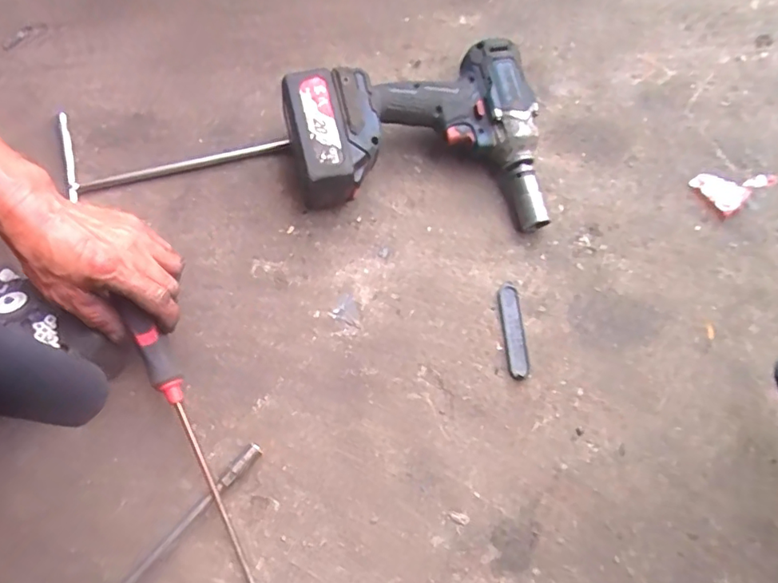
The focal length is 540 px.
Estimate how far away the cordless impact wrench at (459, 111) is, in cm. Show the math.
Edges: (288, 135), (537, 135)
True span across the view ≈ 24.8 cm
Span in the image = 537 - 288 = 249 px
Distance from the camera = focal length * true span / span in the image = 540 * 24.8 / 249 = 53.8 cm
